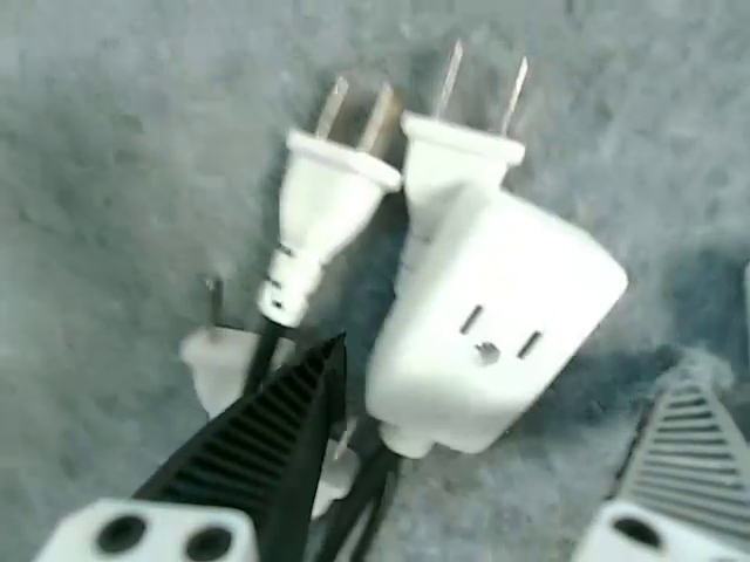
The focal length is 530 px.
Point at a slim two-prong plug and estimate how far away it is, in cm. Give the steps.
Position in the image: (451, 157)
Edge pixels: (405, 166), (507, 170)
Size in the image = √((507 − 405)² + (170 − 166)²) = 102 px
Actual size ≈ 2.0 cm
Depth = focal length × actual size ÷ size in the image = 530 × 2.0 ÷ 102 = 10.4 cm
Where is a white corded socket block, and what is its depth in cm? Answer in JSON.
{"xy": [511, 286], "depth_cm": 9.6}
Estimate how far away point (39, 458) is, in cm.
16.0
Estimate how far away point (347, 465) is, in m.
0.130
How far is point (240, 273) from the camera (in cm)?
12.8
